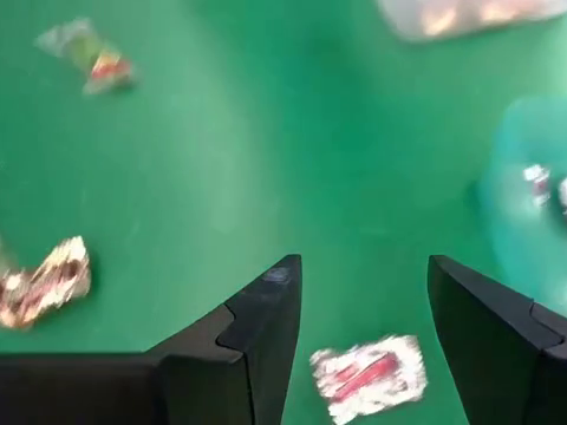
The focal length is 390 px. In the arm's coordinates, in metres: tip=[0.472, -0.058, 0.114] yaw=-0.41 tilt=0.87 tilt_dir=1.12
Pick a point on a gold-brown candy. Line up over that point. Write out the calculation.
Gold-brown candy: at (39, 282)
Where the gripper would land: (350, 345)
Offset right in the picture ≈ -0.165 m
Offset up in the picture ≈ 0.029 m
Picture right, in the arm's axes = (cos(yaw), sin(yaw)) = (cos(-0.41), sin(-0.41)) = (0.917, -0.399)
Picture up, in the arm's axes = (-sin(yaw), cos(yaw)) = (0.399, 0.917)
Move = offset right × picture right + offset up × picture up = -0.165 × (0.917, -0.399) + 0.029 × (0.399, 0.917) = (-0.140, 0.092) m
Goal = tip + move = (0.472, -0.058) + (-0.140, 0.092) = (0.332, 0.034) m
Distance to move = √((-0.140)² + 0.092²) = 0.168 m
Lined up to begin with (within 0.02 m)? 0.168 ≥ 0.02, so no
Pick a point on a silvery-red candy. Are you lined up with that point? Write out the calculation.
Silvery-red candy: at (369, 372)
Where the gripper would land: (350, 345)
Offset right in the picture ≈ 0.009 m
Offset up in the picture ≈ -0.013 m
Picture right, in the arm's axes = (cos(yaw), sin(yaw)) = (cos(-0.41), sin(-0.41)) = (0.917, -0.399)
Picture up, in the arm's axes = (-sin(yaw), cos(yaw)) = (0.399, 0.917)
Move = offset right × picture right + offset up × picture up = 0.009 × (0.917, -0.399) + (-0.013) × (0.399, 0.917) = (0.003, -0.016) m
Goal = tip + move = (0.472, -0.058) + (0.003, -0.016) = (0.475, -0.074) m
Distance to move = √(0.003² + (-0.016)²) = 0.016 m
Lined up (within 0.02 m)? 0.016 < 0.02, so yes
